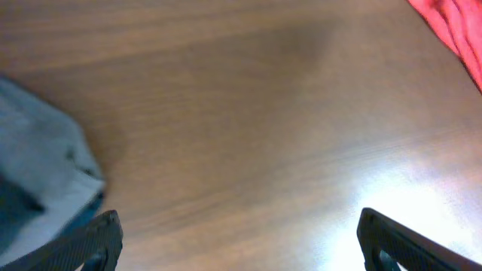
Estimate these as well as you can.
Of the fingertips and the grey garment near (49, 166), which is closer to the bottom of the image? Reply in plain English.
The fingertips are nearer the bottom of the image than the grey garment near (49, 166).
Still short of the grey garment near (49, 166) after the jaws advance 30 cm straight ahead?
No.
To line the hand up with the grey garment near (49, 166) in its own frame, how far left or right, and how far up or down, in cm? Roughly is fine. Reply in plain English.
In gripper coordinates, pointing the fingers straight at the grey garment near (49, 166) calls for a shift of 23 cm to the left and 9 cm down.
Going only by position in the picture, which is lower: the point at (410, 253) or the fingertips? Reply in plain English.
The point at (410, 253) is lower in the picture.
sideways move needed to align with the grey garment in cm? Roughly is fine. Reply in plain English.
The off-center distance of the grey garment from the gripper centerline is 23 cm to the left.
